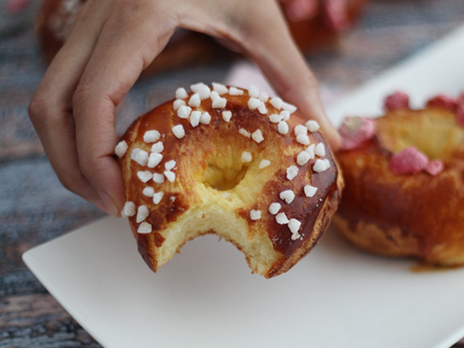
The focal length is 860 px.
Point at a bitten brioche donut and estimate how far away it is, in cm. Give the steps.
Position in the image: (229, 176)
Edges: (119, 159), (338, 193)
Span in the image = √((338 − 119)² + (193 − 159)²) = 222 px
True span ≈ 8.3 cm
Distance from the camera = focal length × true span / span in the image = 860 × 8.3 / 222 = 32.2 cm
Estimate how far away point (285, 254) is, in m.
0.315
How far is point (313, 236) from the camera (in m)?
0.326
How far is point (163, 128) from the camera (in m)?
0.323
